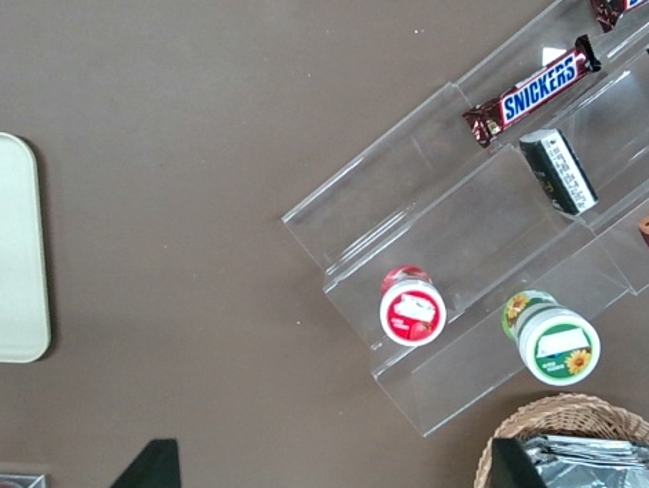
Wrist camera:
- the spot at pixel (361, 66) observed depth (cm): 57.1
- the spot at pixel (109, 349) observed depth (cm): 65.2
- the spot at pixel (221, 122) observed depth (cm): 59.3
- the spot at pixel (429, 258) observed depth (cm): 59.4
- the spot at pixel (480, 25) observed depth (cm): 55.4
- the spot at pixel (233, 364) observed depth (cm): 64.2
